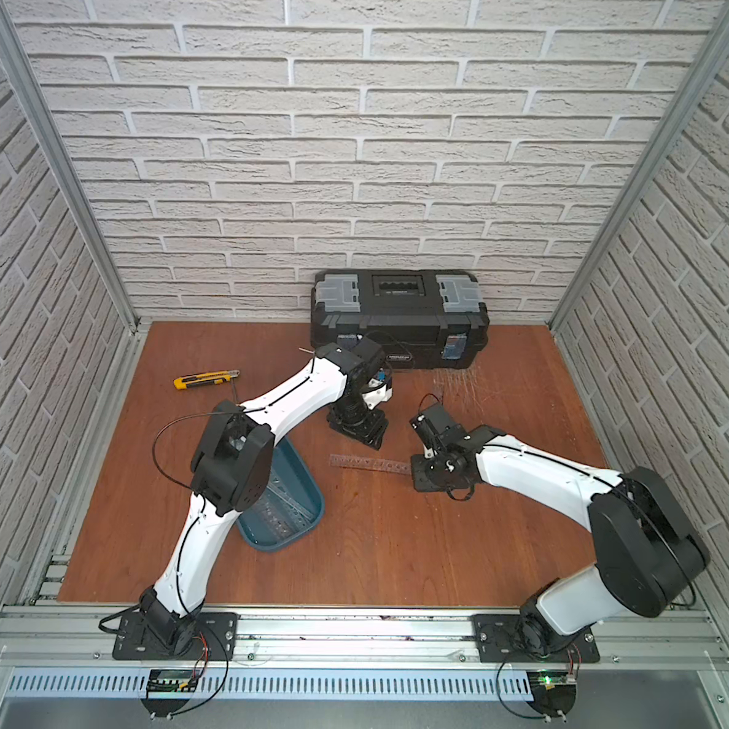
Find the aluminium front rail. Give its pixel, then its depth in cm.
(269, 642), 76.5 cm
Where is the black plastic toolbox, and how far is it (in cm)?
(392, 318), 99.5 cm
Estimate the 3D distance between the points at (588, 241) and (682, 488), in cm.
58.0
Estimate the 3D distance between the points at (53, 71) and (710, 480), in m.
1.365
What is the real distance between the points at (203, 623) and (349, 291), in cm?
73.2
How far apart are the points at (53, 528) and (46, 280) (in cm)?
50.9
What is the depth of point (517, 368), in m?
1.133
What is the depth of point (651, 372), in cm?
90.5
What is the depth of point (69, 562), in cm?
84.6
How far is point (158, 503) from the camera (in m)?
0.905
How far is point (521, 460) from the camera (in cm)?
58.0
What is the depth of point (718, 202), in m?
0.758
